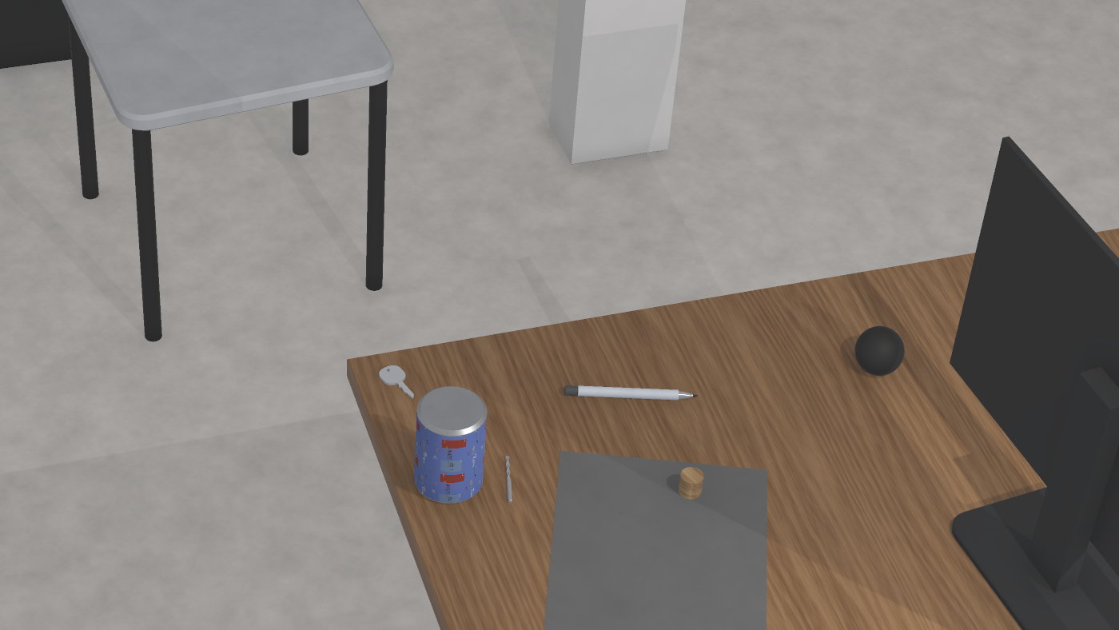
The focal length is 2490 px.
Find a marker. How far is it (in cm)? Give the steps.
Position in the image: (626, 392)
Edges: (564, 390), (697, 395)
Size in pixels = sqrt((697 - 564)^2 + (395 - 390)^2) = 133 px
Actual size ≈ 14.9 cm
Distance = focal length * actual size / size in pixels = 2490 * 14.9 / 133 = 279.0 cm
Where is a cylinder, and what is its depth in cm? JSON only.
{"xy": [690, 483], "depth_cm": 267.2}
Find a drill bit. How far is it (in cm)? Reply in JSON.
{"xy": [508, 480], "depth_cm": 268.5}
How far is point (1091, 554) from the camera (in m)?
2.654
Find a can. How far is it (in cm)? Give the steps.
Position in the image: (450, 444)
Edges: (446, 503), (453, 386)
Size in pixels = sqrt((453 - 446)^2 + (503 - 386)^2) = 117 px
Actual size ≈ 12.6 cm
Distance = focal length * actual size / size in pixels = 2490 * 12.6 / 117 = 268.2 cm
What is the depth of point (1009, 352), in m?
2.633
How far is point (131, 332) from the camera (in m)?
4.042
